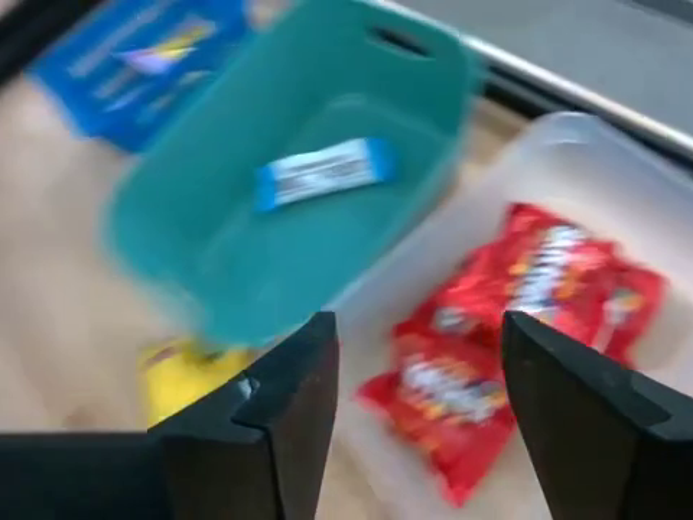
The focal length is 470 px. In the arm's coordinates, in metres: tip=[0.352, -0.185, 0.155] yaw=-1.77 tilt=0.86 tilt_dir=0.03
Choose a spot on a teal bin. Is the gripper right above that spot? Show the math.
Teal bin: pixel (352, 72)
Going straight down, the gripper lands at: (481, 421)
Error right in the image ≈ -0.067 m
Error up in the image ≈ 0.229 m
Image right, in the arm's axes = (cos(yaw), sin(yaw)) = (cos(-1.77), sin(-1.77)) = (-0.198, -0.980)
Image up, in the arm's axes = (-sin(yaw), cos(yaw)) = (0.980, -0.198)
Move = error right × image right + error up × image up = -0.067 × (-0.198, -0.980) + 0.229 × (0.980, -0.198) = (0.238, 0.020) m
Target = tip + move = (0.352, -0.185) + (0.238, 0.020) = (0.590, -0.165) m
Distance to move = √(0.238² + 0.020²) = 0.239 m
Lined up (within 0.02 m)? 0.239 ≥ 0.02, so no
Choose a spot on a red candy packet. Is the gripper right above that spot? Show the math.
Red candy packet: pixel (439, 399)
Going straight down, the gripper lands at: (481, 421)
Error right in the image ≈ -0.020 m
Error up in the image ≈ 0.011 m
Image right, in the arm's axes = (cos(yaw), sin(yaw)) = (cos(-1.77), sin(-1.77)) = (-0.198, -0.980)
Image up, in the arm's axes = (-sin(yaw), cos(yaw)) = (0.980, -0.198)
Move = error right × image right + error up × image up = -0.020 × (-0.198, -0.980) + 0.011 × (0.980, -0.198) = (0.015, 0.017) m
Target = tip + move = (0.352, -0.185) + (0.015, 0.017) = (0.367, -0.168) m
Distance to move = √(0.015² + 0.017²) = 0.023 m
Lined up (within 0.02 m)? 0.023 ≥ 0.02, so no
